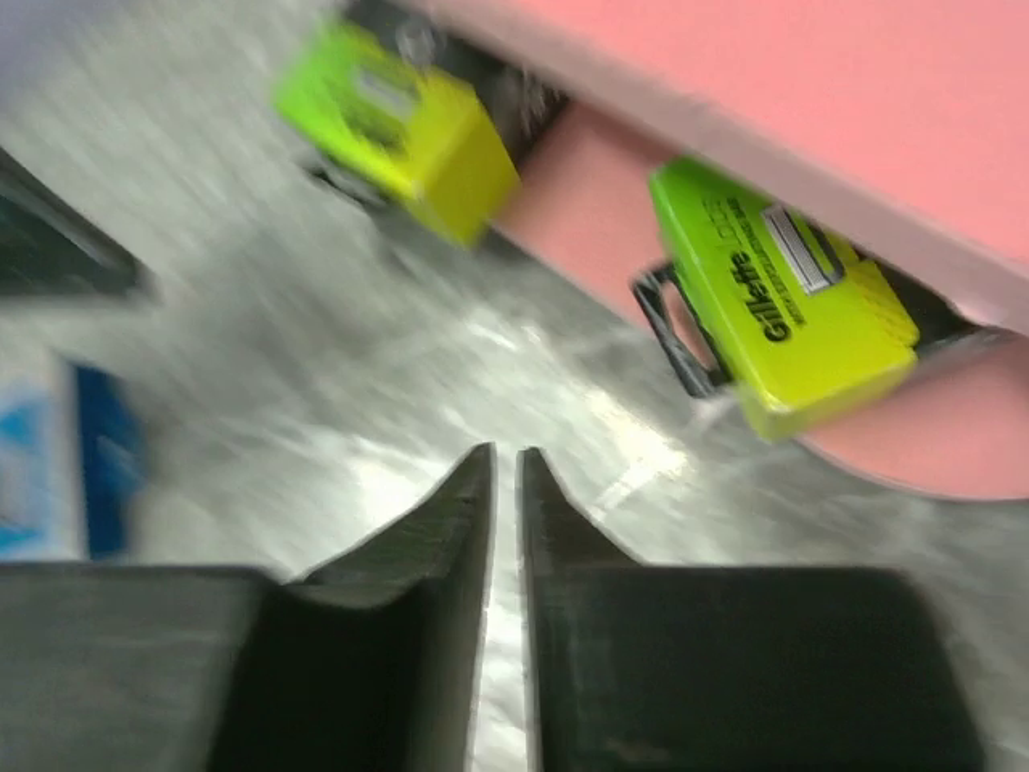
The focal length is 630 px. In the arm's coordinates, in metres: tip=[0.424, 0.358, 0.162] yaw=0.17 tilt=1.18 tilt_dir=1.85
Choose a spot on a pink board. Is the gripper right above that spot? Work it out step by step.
Pink board: at (581, 216)
Where the gripper would land: (600, 512)
Offset right in the image ≈ 0.000 m
Offset up in the image ≈ 0.132 m
Image right, in the arm's axes = (cos(yaw), sin(yaw)) = (cos(0.17), sin(0.17)) = (0.986, 0.169)
Image up, in the arm's axes = (-sin(yaw), cos(yaw)) = (-0.169, 0.986)
Move = offset right * image right + offset up * image up = 0.000 * (0.986, 0.169) + 0.132 * (-0.169, 0.986) = (-0.022, 0.130) m
New position = tip + move = (0.424, 0.358) + (-0.022, 0.130) = (0.402, 0.488) m
Distance to move = sqrt((-0.022)^2 + 0.130^2) = 0.132 m
Lined up (within 0.02 m)? 0.132 >= 0.02, so no
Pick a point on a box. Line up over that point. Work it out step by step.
Box: at (420, 121)
Where the gripper would land: (600, 512)
Offset right in the image ≈ -0.056 m
Offset up in the image ≈ 0.152 m
Image right, in the arm's axes = (cos(yaw), sin(yaw)) = (cos(0.17), sin(0.17)) = (0.986, 0.169)
Image up, in the arm's axes = (-sin(yaw), cos(yaw)) = (-0.169, 0.986)
Move = offset right * image right + offset up * image up = -0.056 * (0.986, 0.169) + 0.152 * (-0.169, 0.986) = (-0.081, 0.140) m
New position = tip + move = (0.424, 0.358) + (-0.081, 0.140) = (0.343, 0.498) m
Distance to move = sqrt((-0.081)^2 + 0.140^2) = 0.162 m
Lined up before the move (within 0.02 m)? 0.162 >= 0.02, so no
